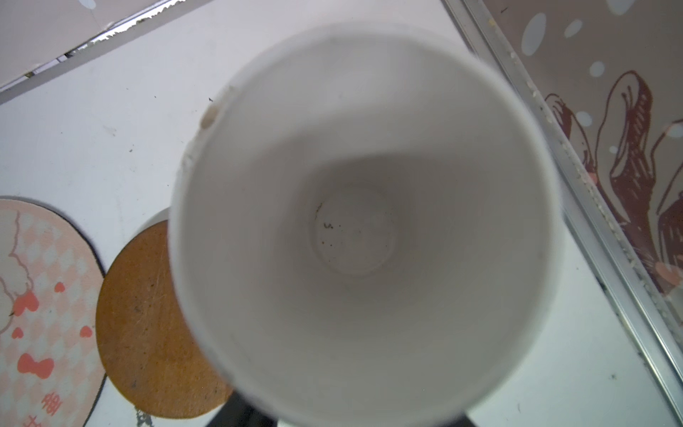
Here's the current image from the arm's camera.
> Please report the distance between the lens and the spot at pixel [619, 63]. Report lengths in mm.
149 mm
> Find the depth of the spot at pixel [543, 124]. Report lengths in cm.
20.7 cm
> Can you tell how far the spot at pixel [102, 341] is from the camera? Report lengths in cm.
14.8 cm
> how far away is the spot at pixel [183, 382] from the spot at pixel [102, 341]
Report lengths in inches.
2.2 in
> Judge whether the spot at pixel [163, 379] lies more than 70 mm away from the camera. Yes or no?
yes
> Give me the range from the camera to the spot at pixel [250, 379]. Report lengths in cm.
4.8 cm
